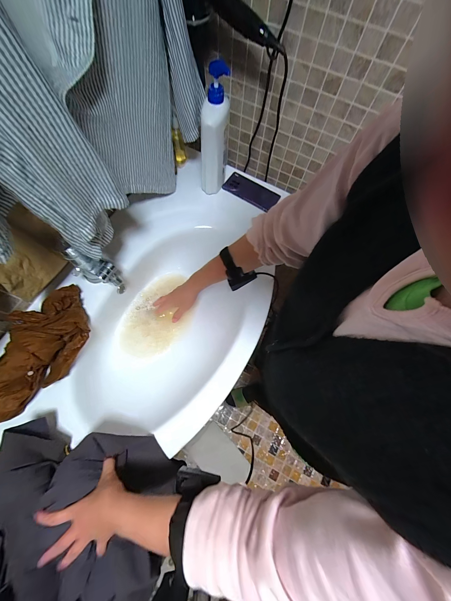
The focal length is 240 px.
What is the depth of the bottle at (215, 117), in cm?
60.5
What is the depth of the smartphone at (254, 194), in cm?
70.8
